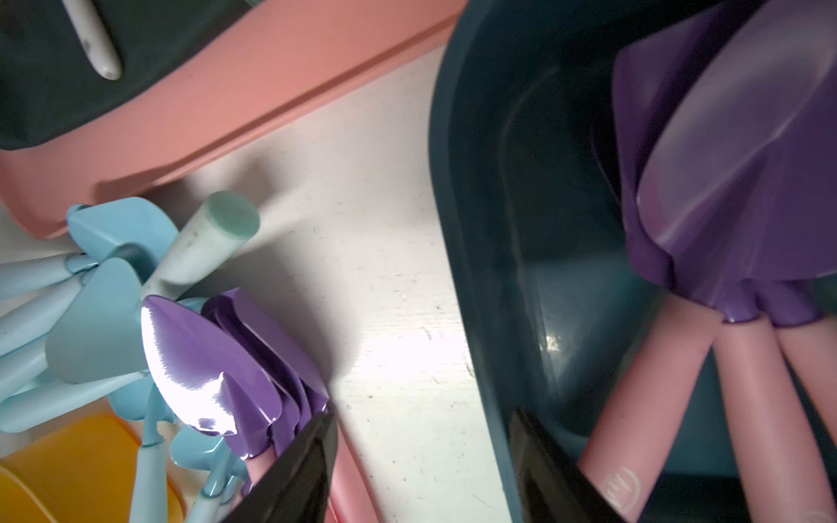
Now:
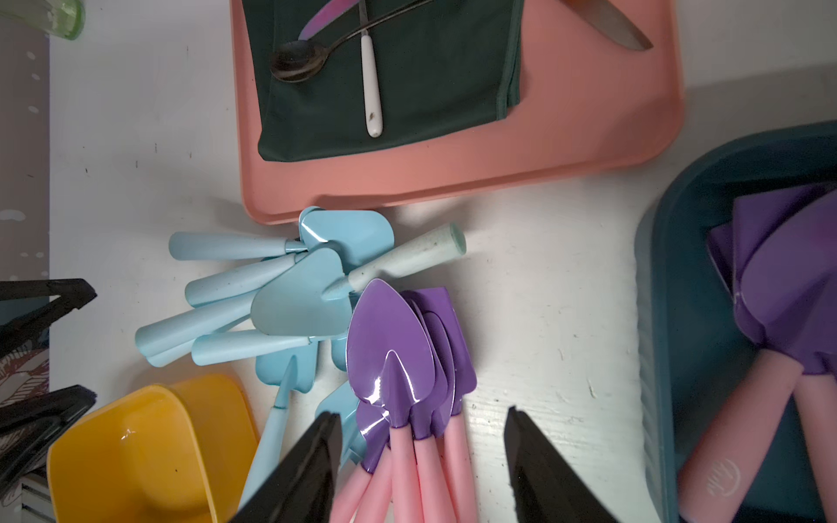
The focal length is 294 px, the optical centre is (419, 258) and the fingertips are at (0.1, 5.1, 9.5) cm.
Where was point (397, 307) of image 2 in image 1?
[191, 325]
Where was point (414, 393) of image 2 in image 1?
[264, 412]
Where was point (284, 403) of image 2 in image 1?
[154, 438]
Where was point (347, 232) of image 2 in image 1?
[129, 230]
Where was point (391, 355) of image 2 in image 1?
[225, 376]
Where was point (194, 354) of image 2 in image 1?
[3, 423]
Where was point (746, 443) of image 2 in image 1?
[639, 443]
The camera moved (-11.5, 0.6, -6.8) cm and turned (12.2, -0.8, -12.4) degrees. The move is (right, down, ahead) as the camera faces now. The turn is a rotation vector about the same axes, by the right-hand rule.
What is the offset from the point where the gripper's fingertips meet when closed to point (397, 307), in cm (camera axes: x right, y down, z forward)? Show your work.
In image 1: (191, 325)
Lens distortion: small
With the camera's turn undone = (191, 325) rotated by (-12.2, 0.8, 12.4) degrees = (169, 339)
Disparity in x = 169 - 397 = -228 px
Pixels from centre = 169 - 419 = -250 px
Depth = (focal length * move right - pixels from centre * move ahead) / disparity = (294 * (-11.5) - (-250) * (-6.8)) / (-228) = (-3381 - 1700) / (-228) = -5081 / (-228) = 22.3 cm
Right of the camera ~ -1.7 cm
Down from the camera ~ 3.4 cm
From the fingertips = (right, down, depth) - fingertips = (-1.7, 3.4, 22.3) - (0.1, 5.1, 9.5) = (-1.8, -1.7, 12.8) cm
Between the fingers? no
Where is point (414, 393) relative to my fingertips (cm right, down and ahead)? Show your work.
In image 1: (264, 412)
Lens distortion: small
With the camera's turn undone = (264, 412) rotated by (-12.2, 0.8, 12.4) degrees = (208, 457)
Disparity in x = 208 - 414 = -206 px
Pixels from centre = 208 - 419 = -211 px
Depth = (focal length * move right - pixels from centre * move ahead) / disparity = (294 * (-11.5) - (-211) * (-6.8)) / (-206) = (-3381 - 1434.8) / (-206) = -4815.8 / (-206) = 23.4 cm
Right of the camera ~ -0.4 cm
Down from the camera ~ 10.0 cm
From the fingertips = (right, down, depth) - fingertips = (-0.4, 10.0, 23.4) - (0.1, 5.1, 9.5) = (-0.5, 4.9, 13.9) cm
Between the fingers? no
